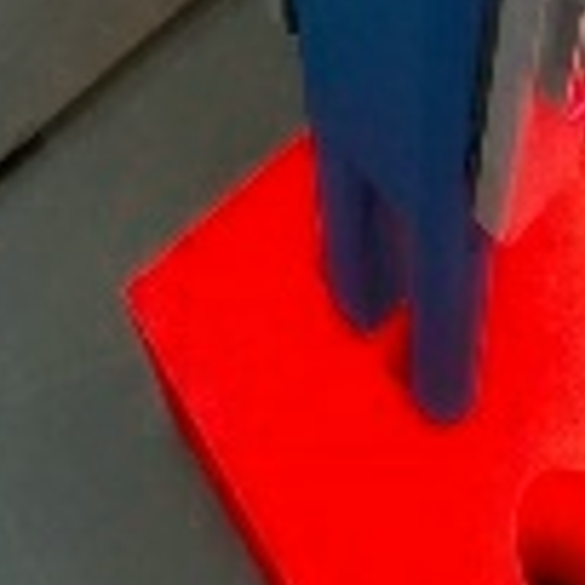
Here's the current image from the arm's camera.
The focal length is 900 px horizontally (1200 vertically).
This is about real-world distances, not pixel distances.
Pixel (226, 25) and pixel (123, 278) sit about 84 millimeters from each other.
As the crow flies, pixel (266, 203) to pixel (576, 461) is 88 millimeters.
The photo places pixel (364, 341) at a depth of 204 millimeters.
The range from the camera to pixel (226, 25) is 321 millimeters.
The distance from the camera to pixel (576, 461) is 185 millimeters.
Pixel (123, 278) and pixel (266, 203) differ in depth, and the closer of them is pixel (266, 203).
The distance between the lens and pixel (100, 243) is 289 millimeters.
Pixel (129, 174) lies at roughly 299 millimeters from the camera.
